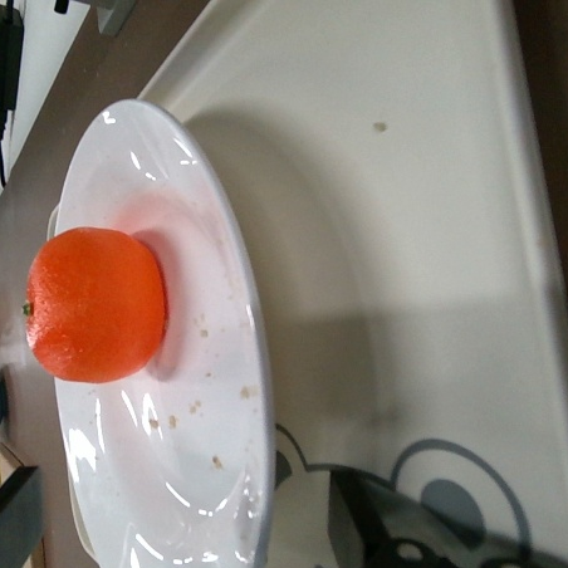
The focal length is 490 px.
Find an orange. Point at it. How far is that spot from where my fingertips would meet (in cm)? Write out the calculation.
Where the fingertips would meet: pixel (191, 480), depth ~ 16.4 cm
Orange: pixel (96, 311), depth ~ 19.6 cm
Forward = object depth - fingertip depth = 19.6 - 16.4 = 3.2 cm
Right of the fingertips ~ -4.0 cm
Down from the fingertips ~ -5.7 cm
Total distance = sqrt(forward**2 + right**2 + down**2) = sqrt(3.2**2 + (-4.0)**2 + (-5.7)**2) = 7.7 cm
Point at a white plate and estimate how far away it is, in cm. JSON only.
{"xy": [171, 446], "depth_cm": 22.4}
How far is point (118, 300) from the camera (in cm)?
19.9
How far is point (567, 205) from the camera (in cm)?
9.2
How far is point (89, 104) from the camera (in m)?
0.342
